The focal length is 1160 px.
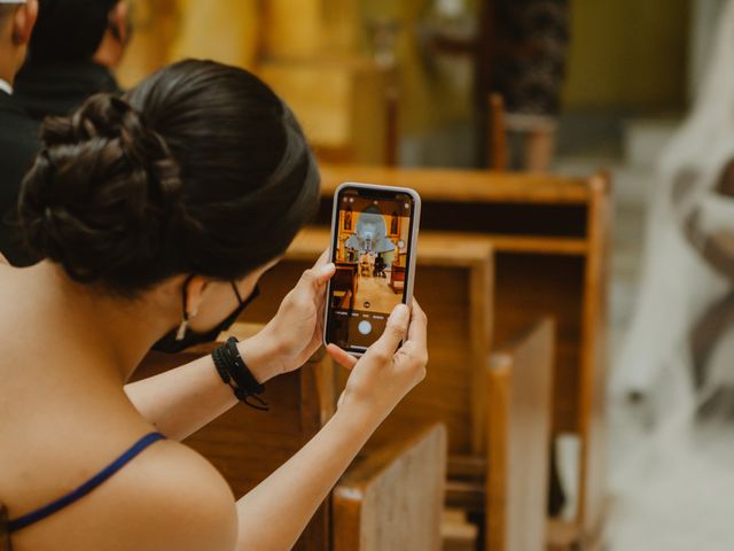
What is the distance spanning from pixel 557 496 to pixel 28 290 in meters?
2.62

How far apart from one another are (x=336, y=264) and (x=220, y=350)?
173 mm

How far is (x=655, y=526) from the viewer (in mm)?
3498

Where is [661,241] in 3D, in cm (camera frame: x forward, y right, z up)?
(471, 120, 14)

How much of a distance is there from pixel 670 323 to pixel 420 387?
2.80 m

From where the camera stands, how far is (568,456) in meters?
4.14

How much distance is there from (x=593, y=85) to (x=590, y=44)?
38cm

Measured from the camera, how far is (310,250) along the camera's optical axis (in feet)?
4.50

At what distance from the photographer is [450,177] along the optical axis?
328 cm

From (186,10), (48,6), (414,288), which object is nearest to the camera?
(414,288)

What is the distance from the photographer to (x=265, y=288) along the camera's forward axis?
3.99 ft

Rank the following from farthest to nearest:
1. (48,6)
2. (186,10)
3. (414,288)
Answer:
(186,10)
(48,6)
(414,288)

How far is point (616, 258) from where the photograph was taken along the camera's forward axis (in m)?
6.45

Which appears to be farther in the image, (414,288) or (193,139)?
(414,288)

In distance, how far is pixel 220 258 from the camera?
974 mm

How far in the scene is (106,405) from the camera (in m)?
0.98

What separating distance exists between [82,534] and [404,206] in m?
0.42

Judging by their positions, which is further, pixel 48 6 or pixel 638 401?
pixel 638 401

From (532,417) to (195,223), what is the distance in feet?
5.24

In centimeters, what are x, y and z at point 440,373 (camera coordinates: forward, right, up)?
(209, 13, -18)

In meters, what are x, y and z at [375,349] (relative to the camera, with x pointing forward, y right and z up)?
(1.06, 0.01, -0.07)

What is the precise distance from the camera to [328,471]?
3.52 ft

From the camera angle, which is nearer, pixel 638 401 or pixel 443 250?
pixel 443 250
